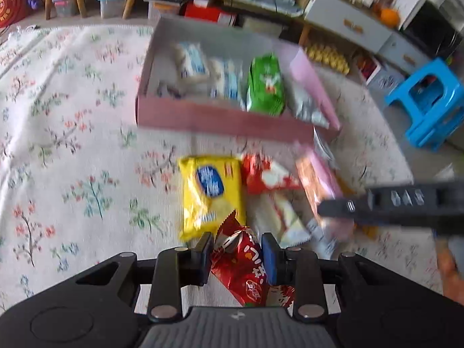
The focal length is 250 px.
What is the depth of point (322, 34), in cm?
118.1
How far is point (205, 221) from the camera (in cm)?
19.6
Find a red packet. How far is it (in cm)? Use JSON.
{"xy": [262, 174], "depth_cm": 22.6}
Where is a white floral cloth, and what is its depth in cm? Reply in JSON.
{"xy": [72, 186], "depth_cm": 19.4}
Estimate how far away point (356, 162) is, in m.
0.338
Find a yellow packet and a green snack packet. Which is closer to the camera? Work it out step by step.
Yellow packet: at (212, 178), depth ≈ 21.9 cm
Green snack packet: at (266, 89), depth ≈ 26.6 cm
Comparison: 21.9 < 26.6
Closer to the camera: yellow packet
